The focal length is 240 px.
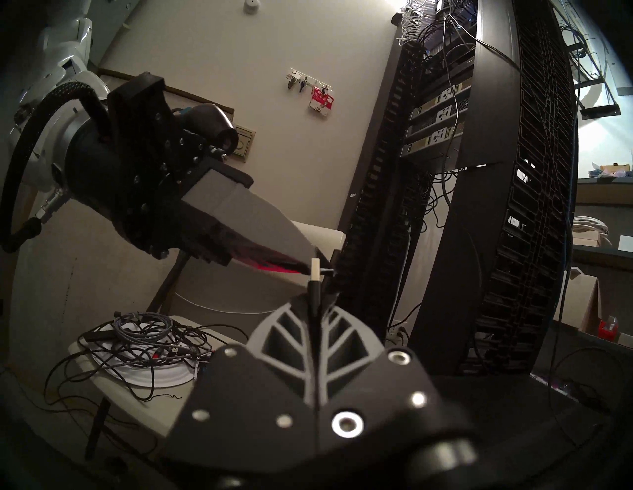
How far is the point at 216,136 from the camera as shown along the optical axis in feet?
0.56

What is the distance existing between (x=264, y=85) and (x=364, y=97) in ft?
1.61

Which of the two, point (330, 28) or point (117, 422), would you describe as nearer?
point (117, 422)

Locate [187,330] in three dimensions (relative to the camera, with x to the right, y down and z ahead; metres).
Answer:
(-0.355, 0.258, 0.639)

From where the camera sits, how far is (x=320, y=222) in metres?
1.13

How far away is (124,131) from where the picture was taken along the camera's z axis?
0.306 ft

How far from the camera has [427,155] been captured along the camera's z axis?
89.3 centimetres

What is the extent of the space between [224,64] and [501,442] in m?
1.36

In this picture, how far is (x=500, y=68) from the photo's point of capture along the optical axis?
43.1 cm

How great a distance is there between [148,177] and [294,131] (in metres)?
1.04

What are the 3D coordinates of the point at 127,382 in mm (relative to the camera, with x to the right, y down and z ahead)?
(-352, 272, 378)

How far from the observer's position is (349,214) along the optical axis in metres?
1.06

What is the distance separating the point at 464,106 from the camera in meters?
0.68

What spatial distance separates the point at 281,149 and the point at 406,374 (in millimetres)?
1083

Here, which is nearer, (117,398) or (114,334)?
(117,398)

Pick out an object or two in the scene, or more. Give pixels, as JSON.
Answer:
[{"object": "cable", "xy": [314, 291]}]

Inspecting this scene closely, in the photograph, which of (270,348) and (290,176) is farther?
(290,176)

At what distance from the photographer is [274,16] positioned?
3.178 feet
